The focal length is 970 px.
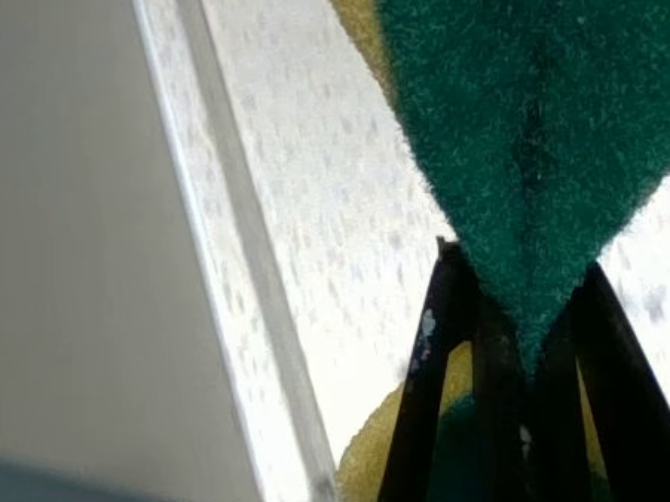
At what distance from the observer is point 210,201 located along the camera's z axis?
30.5cm

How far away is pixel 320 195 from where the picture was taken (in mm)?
341

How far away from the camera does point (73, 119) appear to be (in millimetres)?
253

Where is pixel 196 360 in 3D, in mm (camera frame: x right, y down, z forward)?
(-39, 31, 273)

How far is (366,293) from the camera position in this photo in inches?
12.87

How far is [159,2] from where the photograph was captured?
1.074ft

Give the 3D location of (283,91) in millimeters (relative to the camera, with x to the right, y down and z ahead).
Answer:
(-19, -57, 356)

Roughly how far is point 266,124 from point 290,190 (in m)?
0.028

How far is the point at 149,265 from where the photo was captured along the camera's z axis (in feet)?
0.868

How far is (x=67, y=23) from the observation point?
0.890 feet

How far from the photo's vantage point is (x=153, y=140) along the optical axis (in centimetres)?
29.8

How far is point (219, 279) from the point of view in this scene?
0.300m

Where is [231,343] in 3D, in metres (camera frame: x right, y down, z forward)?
(-0.032, 0.029, 0.294)
